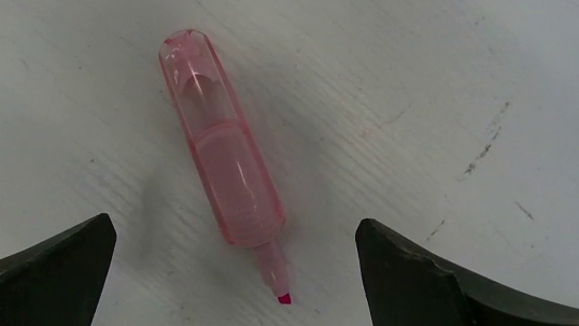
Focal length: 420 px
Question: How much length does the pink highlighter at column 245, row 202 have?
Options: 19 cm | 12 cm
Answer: 12 cm

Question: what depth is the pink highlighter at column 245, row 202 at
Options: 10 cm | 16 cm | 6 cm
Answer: 16 cm

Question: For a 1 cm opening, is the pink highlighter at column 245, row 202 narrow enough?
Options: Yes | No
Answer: No

